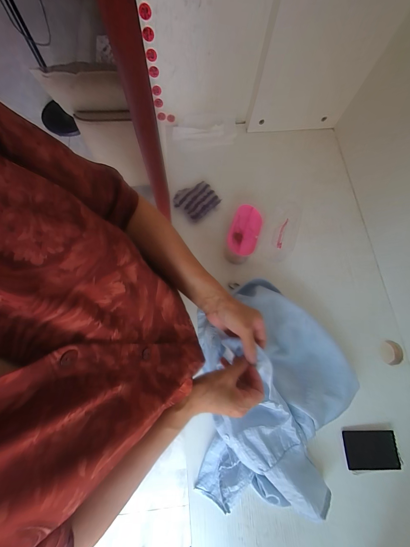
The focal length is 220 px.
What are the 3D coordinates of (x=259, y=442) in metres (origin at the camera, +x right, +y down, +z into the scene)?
(0.099, 0.308, 0.396)

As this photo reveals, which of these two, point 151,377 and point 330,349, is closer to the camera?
point 151,377

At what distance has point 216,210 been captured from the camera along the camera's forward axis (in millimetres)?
603

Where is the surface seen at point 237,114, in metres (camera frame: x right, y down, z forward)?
(0.100, -0.478, 0.681)

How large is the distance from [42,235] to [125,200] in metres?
0.168

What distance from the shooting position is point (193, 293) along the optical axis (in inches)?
13.92

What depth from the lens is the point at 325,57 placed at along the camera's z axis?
0.563 meters

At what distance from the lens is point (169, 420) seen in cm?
29.4

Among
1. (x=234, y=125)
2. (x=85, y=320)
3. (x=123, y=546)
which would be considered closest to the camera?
(x=85, y=320)

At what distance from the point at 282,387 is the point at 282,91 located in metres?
0.753

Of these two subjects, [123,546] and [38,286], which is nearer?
[38,286]

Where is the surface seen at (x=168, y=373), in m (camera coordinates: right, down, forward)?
(-0.043, 0.117, 0.254)

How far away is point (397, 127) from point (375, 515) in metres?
1.025

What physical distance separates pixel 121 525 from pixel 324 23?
2399mm

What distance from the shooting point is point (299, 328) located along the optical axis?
481 millimetres

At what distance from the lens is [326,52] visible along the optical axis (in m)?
0.554

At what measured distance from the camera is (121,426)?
189mm

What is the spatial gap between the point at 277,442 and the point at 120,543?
64.58 inches

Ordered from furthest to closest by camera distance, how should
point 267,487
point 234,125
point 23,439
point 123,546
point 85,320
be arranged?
1. point 123,546
2. point 234,125
3. point 267,487
4. point 85,320
5. point 23,439

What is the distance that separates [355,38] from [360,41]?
16 millimetres

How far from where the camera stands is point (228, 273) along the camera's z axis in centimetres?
56.1

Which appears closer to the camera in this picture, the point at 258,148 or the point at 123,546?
the point at 258,148

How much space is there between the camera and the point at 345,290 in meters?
0.569
